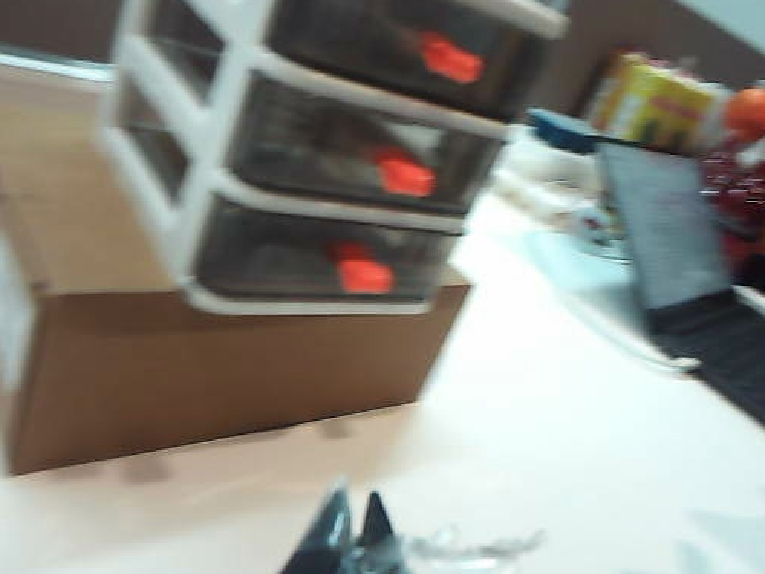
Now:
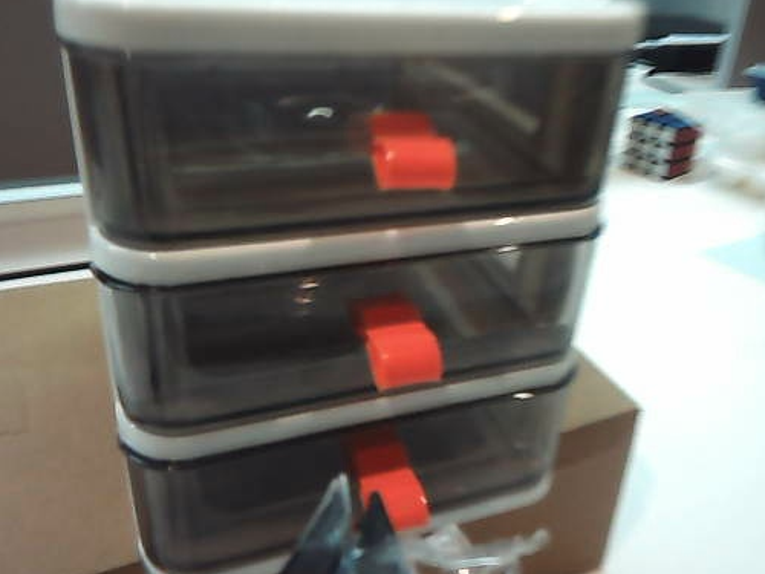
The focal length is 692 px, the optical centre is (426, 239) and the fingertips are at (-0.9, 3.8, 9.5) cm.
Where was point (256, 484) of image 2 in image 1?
[283, 245]
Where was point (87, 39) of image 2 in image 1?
out of view
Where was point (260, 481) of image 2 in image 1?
[286, 244]
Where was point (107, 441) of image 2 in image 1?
[121, 220]
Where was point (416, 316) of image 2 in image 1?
[407, 160]
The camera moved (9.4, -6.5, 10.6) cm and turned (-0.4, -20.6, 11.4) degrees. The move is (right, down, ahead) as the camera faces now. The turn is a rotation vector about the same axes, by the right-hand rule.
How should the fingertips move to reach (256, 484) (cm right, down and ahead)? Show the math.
Same point in image 1: (283, 245)
Lens distortion: small
Corrected for the turn = (283, 245) rotated by (0.4, 20.6, -11.4) degrees = (537, 243)
Disparity in x = 537 − 256 = 281 px
Pixels from centre = 537 − 426 = 111 px
Depth = (focal length × move right − pixels from centre × move ahead) ÷ disparity = (692 × 9.4 − 111 × 10.6) ÷ 281 = (6504.8 − 1176.6) ÷ 281 = 5328.2 ÷ 281 = 19.0 cm
Right of the camera = (x − centre x) × depth ÷ focal length = (256 − 426) × 19.0 ÷ 692 = -4.7 cm
Down from the camera = (y − centre y) × depth ÷ focal length = (484 − 239) × 19.0 ÷ 692 = 6.7 cm
From the fingertips = (right, down, depth) − fingertips = (-4.7, 6.7, 19.0) − (-0.9, 3.8, 9.5) = (-3.8, 2.9, 9.5) cm
Between the fingers? no
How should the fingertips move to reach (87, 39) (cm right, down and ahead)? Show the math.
Same point in image 1: out of view, so can't triangulate
Depth ≈ 12.9 cm
Right of the camera = (x − centre x) × depth ÷ focal length = (87 − 426) × 12.9 ÷ 692 = -6.3 cm
Down from the camera = (y − centre y) × depth ÷ focal length = (39 − 239) × 12.9 ÷ 692 = -3.7 cm
From the fingertips = (right, down, depth) − fingertips = (-6.3, -3.7, 12.9) − (-0.9, 3.8, 9.5) = (-5.4, -7.5, 3.4) cm
Between the fingers? no
